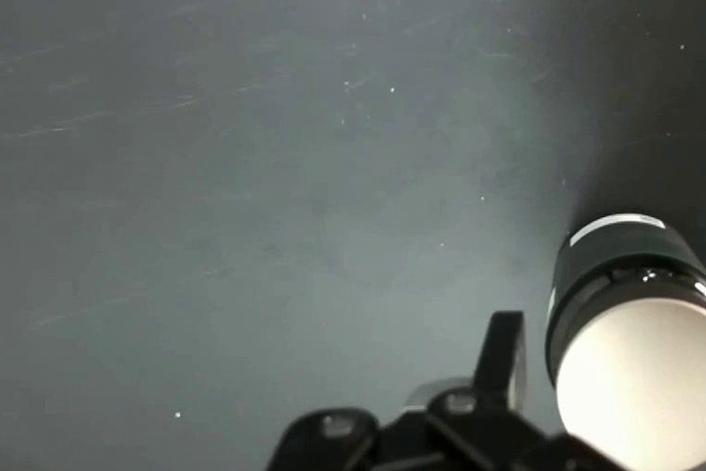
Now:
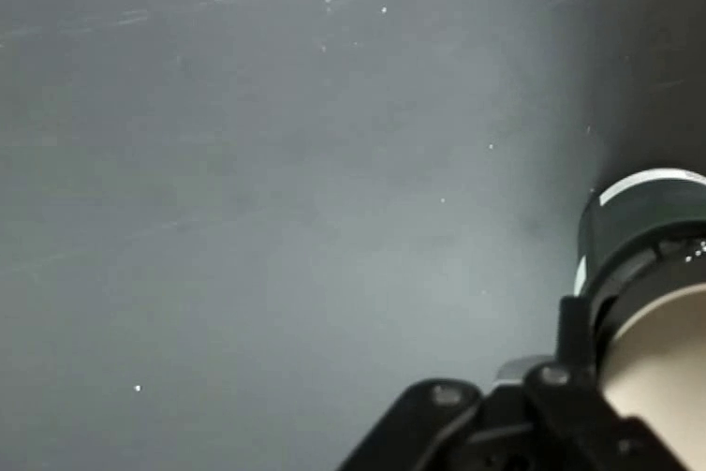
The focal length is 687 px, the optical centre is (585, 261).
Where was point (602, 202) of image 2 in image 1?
[572, 242]
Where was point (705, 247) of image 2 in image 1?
[650, 274]
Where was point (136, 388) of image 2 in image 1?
[173, 418]
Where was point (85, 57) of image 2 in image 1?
[141, 135]
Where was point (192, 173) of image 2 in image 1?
[228, 229]
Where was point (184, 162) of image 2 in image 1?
[222, 220]
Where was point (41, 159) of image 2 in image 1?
[100, 221]
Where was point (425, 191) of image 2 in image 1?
[426, 239]
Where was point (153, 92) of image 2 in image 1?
[197, 162]
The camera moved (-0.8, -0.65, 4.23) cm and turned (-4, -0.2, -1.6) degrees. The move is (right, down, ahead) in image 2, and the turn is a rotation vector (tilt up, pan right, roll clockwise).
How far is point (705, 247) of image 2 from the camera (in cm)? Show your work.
In image 1: (650, 274)
Lens distortion: small
Without the rotation = (650, 274) rotated by (4, 0.2, 1.6) degrees = (653, 228)
Disparity in x = 653 − 705 = -52 px
Pixels from centre = 653 − 585 = 68 px
Depth = (focal length × move right − pixels from centre × move ahead) ÷ disparity = (687 × (-0.8) − 68 × 4.23) ÷ (-52) = (-549.6 − 287.64) ÷ (-52) = -837.24 ÷ (-52) = 16.1 cm
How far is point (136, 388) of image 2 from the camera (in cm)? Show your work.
In image 1: (173, 418)
Lens distortion: small
Without the rotation = (173, 418) rotated by (4, 0.2, 1.6) degrees = (178, 357)
Disparity in x = 178 − 136 = 42 px
Pixels from centre = 178 − 585 = -407 px
Depth = (focal length × move right − pixels from centre × move ahead) ÷ disparity = (687 × (-0.8) − (-407) × 4.23) ÷ 42 = (-549.6 − (-1721.61)) ÷ 42 = 1172.01 ÷ 42 = 27.9 cm
